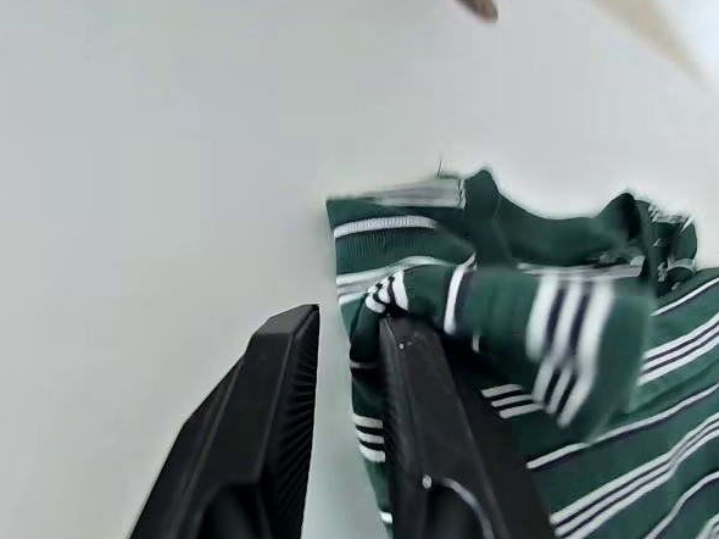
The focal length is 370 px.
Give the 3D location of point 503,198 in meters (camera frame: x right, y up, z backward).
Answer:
(0.071, 0.035, -0.186)

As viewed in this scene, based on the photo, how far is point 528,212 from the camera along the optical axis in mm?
192

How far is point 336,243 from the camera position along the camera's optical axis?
134 mm

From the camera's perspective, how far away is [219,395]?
0.061 meters

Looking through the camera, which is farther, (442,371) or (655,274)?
(655,274)

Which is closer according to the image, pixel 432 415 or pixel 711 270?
pixel 432 415

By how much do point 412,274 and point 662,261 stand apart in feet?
0.754

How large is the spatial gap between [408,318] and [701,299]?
0.805 feet

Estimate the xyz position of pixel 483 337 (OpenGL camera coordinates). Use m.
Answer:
(0.024, -0.013, -0.072)

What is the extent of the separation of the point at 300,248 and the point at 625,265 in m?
0.197

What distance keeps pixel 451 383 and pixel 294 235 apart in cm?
9.1

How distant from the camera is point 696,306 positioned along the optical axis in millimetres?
218

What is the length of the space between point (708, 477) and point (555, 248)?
14.0 cm

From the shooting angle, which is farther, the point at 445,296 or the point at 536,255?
the point at 536,255

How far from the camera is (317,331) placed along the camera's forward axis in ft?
0.280

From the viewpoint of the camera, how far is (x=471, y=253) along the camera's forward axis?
0.157m

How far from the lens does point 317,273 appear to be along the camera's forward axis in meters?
0.132

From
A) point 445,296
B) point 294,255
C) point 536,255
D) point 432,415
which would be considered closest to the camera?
point 432,415

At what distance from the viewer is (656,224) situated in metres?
0.237

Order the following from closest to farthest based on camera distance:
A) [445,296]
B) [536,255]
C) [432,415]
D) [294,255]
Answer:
1. [432,415]
2. [445,296]
3. [294,255]
4. [536,255]

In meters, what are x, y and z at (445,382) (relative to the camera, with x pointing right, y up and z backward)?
(0.014, -0.019, -0.059)

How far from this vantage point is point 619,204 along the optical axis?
9.29 inches
